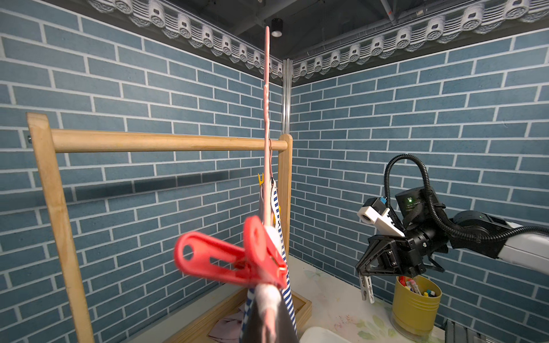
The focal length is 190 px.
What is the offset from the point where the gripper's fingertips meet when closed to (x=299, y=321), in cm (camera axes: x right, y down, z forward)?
(10.1, 36.3, 52.1)

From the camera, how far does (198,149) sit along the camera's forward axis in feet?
1.263

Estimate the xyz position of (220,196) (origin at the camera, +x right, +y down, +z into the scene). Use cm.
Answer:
(-19.6, 4.8, 78.0)

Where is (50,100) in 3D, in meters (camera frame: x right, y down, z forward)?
(-0.476, -0.173, 0.420)

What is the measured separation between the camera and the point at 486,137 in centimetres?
55.5

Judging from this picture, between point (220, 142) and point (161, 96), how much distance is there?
0.308m

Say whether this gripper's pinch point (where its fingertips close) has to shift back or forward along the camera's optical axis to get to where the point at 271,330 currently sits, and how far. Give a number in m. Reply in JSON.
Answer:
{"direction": "back", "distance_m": 0.031}

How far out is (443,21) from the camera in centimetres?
57.8

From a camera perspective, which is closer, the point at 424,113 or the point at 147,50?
the point at 147,50

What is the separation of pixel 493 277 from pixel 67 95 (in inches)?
48.83

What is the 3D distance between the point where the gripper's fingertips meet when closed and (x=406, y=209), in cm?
43.8

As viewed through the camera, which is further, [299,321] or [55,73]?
[299,321]

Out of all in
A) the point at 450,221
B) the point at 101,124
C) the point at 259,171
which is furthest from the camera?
the point at 259,171

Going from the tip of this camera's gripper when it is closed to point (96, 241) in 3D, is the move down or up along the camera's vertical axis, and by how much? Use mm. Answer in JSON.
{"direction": "down", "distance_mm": 94}

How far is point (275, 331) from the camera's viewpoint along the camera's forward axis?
0.065 m

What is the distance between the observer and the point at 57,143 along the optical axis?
240 millimetres

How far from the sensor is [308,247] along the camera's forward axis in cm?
104.0

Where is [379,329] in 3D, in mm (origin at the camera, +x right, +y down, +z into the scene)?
(367, 450, 631)

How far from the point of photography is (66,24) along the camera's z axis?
1.374 ft

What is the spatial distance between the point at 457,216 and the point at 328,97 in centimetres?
62.7

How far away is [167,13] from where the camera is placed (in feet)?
1.801

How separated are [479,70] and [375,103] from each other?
268mm

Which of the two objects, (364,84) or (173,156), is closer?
(173,156)

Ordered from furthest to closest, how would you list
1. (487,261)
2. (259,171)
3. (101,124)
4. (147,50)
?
(259,171) > (487,261) > (147,50) > (101,124)

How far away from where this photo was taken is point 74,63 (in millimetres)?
436

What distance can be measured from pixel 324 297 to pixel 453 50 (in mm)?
882

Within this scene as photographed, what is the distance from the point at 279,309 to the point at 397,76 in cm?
85.1
